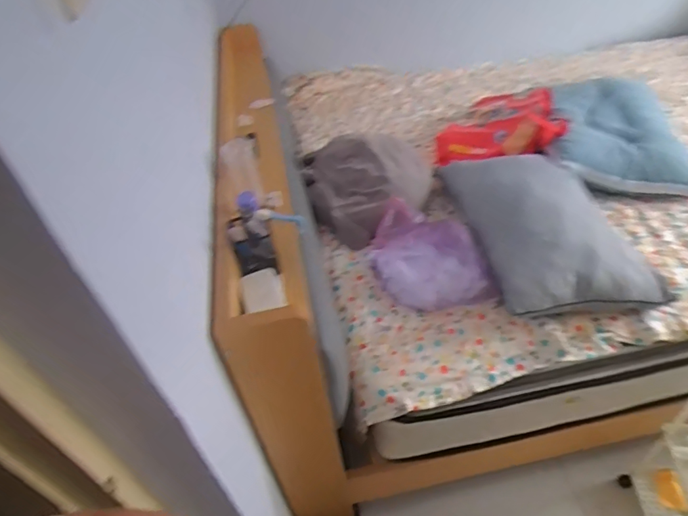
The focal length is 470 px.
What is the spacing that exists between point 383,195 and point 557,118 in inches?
30.56

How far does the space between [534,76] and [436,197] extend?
0.995m

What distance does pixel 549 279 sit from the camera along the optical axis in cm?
100.0

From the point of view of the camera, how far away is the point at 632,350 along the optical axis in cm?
103.2

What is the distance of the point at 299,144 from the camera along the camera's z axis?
1602 millimetres

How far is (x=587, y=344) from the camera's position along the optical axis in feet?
3.393

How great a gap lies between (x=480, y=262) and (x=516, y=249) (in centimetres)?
9.3

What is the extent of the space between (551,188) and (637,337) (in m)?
0.419

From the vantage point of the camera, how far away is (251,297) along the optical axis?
31.94 inches

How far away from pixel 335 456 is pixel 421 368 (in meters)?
0.284

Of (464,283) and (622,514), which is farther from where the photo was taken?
(622,514)

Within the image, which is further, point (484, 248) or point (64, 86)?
point (484, 248)

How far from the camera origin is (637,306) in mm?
1058

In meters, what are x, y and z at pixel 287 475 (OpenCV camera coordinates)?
(-0.125, 0.489, 1.069)

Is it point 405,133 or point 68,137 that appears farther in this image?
point 405,133

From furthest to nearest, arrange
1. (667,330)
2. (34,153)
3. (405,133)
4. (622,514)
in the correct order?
(405,133) → (622,514) → (667,330) → (34,153)

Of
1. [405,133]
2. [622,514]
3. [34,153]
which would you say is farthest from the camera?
[405,133]

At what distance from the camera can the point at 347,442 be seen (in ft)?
3.708

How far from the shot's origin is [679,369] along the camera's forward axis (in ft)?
3.520

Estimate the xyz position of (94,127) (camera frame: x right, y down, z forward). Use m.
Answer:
(-0.312, -0.163, 0.599)

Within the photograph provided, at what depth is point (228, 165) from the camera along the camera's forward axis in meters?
0.969

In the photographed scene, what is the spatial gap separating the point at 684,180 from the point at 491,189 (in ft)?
1.982

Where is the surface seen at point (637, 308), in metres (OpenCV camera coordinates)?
(0.663, 0.115, 1.063)
